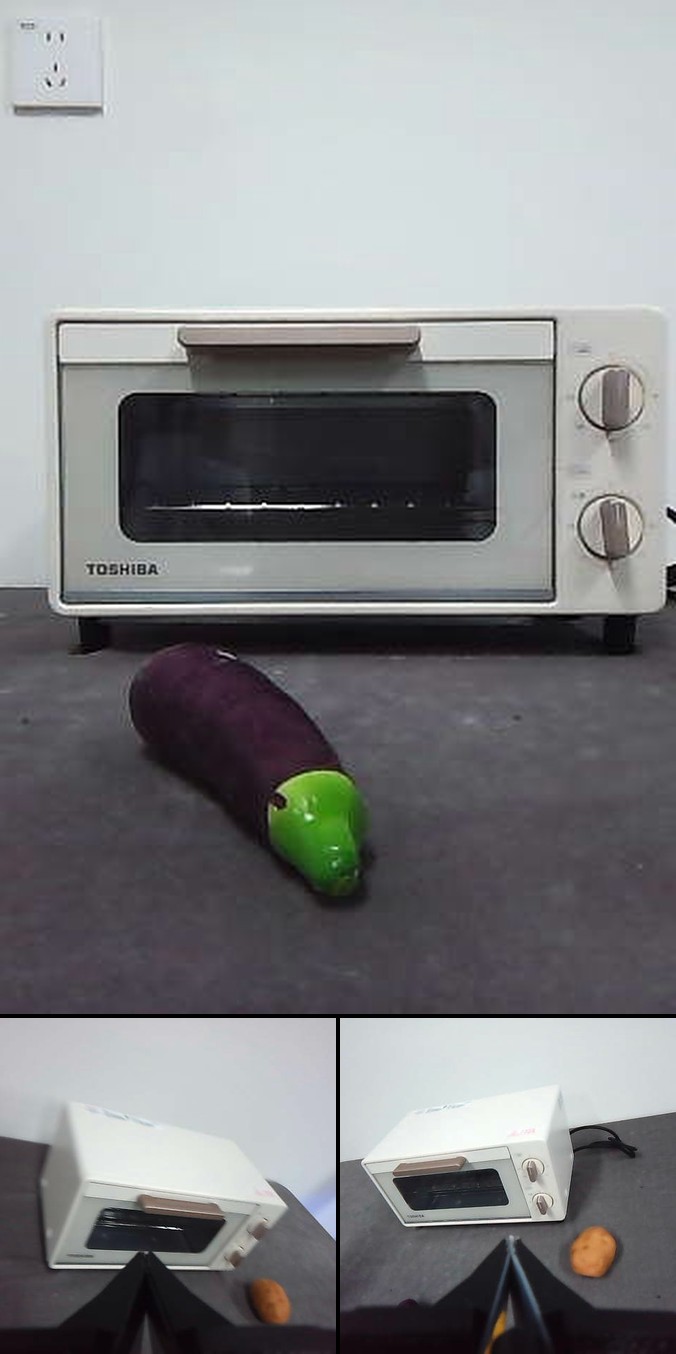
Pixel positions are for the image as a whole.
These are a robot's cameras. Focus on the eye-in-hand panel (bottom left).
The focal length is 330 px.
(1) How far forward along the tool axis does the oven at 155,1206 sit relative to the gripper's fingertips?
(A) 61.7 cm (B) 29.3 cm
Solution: B
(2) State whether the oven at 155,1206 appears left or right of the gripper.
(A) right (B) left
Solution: A
